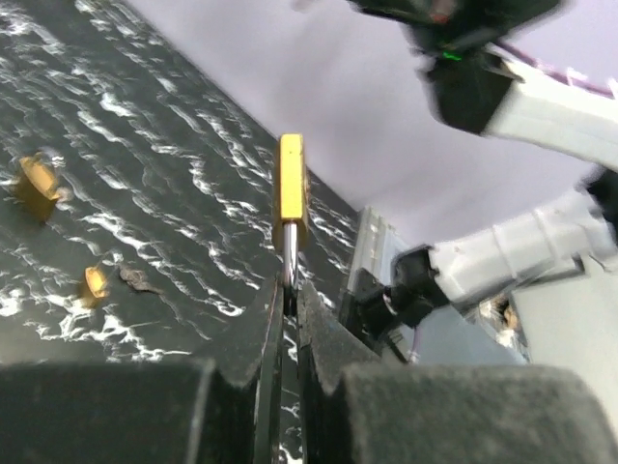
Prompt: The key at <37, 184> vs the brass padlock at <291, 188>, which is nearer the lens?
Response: The brass padlock

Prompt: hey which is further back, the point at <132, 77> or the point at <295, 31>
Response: The point at <295, 31>

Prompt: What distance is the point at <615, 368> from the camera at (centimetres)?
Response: About 234.9cm

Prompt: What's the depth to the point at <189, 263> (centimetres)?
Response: About 47.7cm

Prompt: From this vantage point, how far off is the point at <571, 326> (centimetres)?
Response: About 273.0cm

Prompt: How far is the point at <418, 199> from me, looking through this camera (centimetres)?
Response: About 82.7cm

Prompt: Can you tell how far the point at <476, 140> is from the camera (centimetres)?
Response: About 74.3cm

